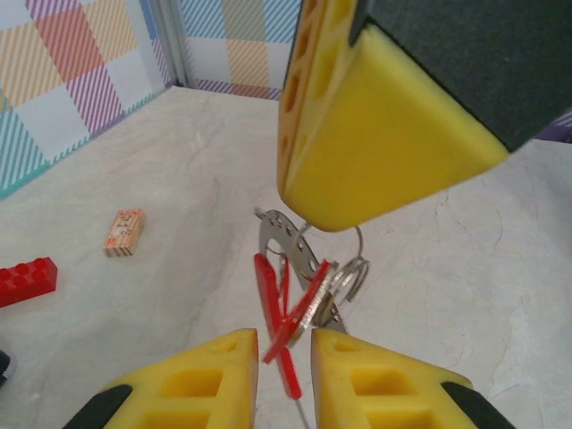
1. After rotating the image a quarter turn to the right, would the red block at (29, 281) sit above or below the small wooden block at (128, 225)?
above
2. If the small wooden block at (128, 225) is pushed straight away from the red block at (29, 281), which way does the small wooden block at (128, 225) slide in the image, left or right?
right
